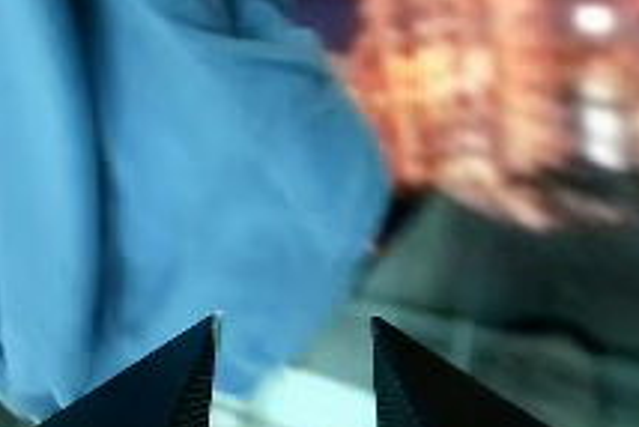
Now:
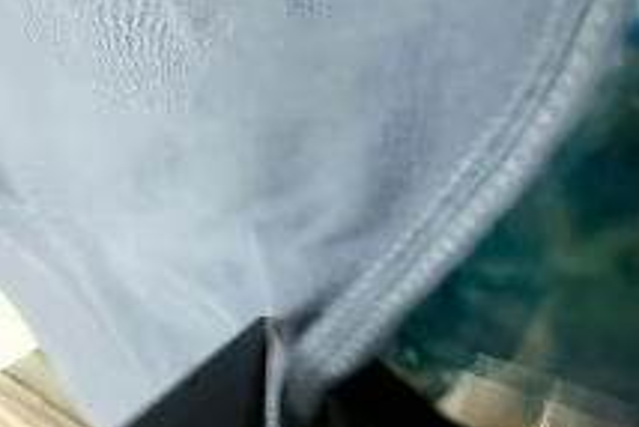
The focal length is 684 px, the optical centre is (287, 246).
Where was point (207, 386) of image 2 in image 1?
on the gripper
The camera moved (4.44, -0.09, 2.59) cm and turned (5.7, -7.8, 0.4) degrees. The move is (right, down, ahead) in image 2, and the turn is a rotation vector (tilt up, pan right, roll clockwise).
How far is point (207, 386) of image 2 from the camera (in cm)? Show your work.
In image 1: it moves with the camera, so can't triangulate
Estimated depth ≈ 15.0 cm
